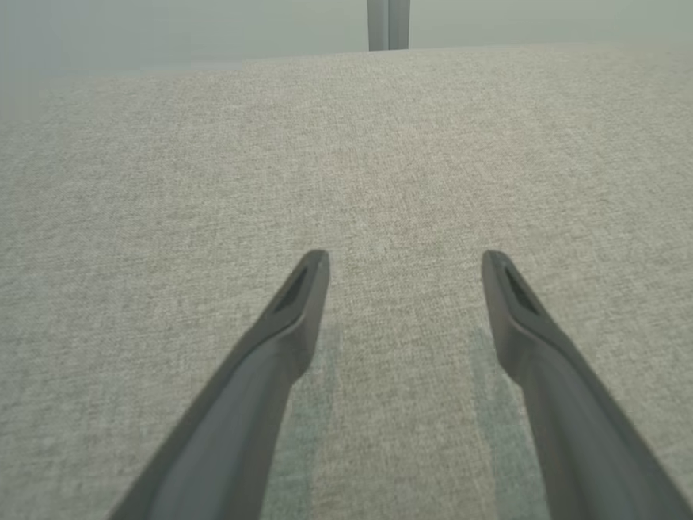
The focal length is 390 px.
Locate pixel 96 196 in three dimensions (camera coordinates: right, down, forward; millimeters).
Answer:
(-110, -29, 181)

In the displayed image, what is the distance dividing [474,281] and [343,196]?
2.67 inches

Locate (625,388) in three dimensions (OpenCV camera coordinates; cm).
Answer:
(8.2, 3.8, 10.5)

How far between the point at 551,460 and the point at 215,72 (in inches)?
11.93

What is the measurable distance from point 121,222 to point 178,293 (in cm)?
5.1

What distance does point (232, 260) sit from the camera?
0.149 m

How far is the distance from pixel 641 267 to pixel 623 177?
55mm

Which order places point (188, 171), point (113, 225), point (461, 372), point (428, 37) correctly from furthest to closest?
point (428, 37), point (188, 171), point (113, 225), point (461, 372)

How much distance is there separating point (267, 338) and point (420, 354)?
57mm

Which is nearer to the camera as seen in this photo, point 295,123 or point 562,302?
point 562,302

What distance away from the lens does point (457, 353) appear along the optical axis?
0.384 feet

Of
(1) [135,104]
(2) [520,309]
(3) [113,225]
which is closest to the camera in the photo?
(2) [520,309]

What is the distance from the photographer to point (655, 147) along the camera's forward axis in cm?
17.5

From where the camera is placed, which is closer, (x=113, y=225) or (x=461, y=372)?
(x=461, y=372)

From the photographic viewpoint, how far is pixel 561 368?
65mm

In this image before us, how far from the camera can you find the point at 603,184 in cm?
15.9

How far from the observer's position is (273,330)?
0.080 metres

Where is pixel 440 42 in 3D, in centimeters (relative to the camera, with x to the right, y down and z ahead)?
(15.7, -36.4, 60.8)

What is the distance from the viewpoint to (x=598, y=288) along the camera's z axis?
0.414 ft

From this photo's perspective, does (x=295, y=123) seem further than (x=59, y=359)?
Yes

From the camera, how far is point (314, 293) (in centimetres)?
9.2

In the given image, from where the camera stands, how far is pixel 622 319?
0.118 m

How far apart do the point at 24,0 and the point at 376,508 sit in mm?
705
